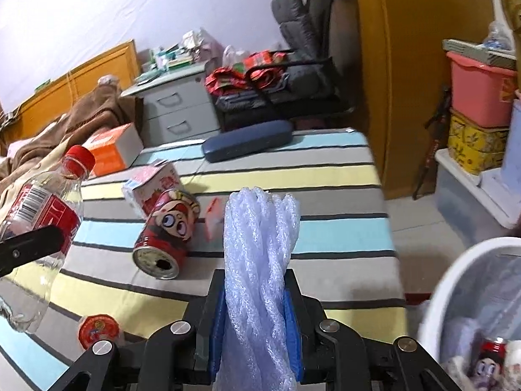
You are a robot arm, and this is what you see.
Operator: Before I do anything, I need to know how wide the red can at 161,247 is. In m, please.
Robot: Around 0.044 metres, I'd say.
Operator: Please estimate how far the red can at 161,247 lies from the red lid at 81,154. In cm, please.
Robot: It comes to 10.7 centimetres.
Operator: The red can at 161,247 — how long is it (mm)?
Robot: Around 93 millimetres, longest side.
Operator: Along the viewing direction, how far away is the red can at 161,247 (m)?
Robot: The camera is 0.215 metres from the red can at 161,247.
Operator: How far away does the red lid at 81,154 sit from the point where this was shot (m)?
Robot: Its depth is about 0.180 metres.
